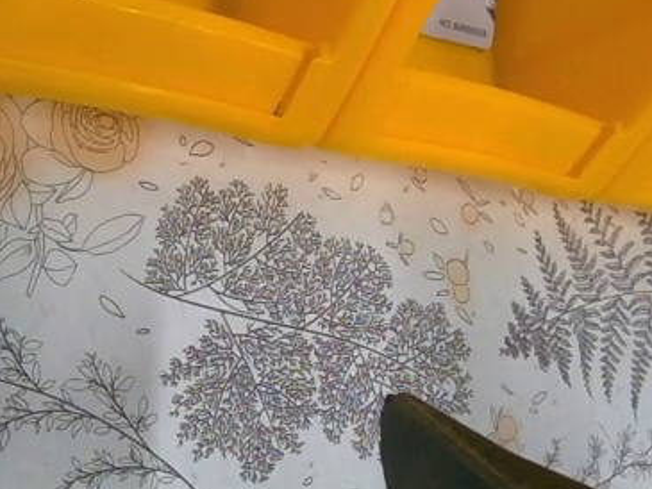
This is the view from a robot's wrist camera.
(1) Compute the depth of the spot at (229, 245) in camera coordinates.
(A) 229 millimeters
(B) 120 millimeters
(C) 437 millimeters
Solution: (A)
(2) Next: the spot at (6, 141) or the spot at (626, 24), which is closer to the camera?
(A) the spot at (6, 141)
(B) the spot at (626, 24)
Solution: (A)
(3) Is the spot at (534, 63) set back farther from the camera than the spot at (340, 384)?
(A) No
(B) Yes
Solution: (B)
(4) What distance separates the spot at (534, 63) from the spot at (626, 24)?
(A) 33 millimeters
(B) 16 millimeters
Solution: (A)
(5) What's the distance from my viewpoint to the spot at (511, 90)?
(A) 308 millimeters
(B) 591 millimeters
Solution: (A)
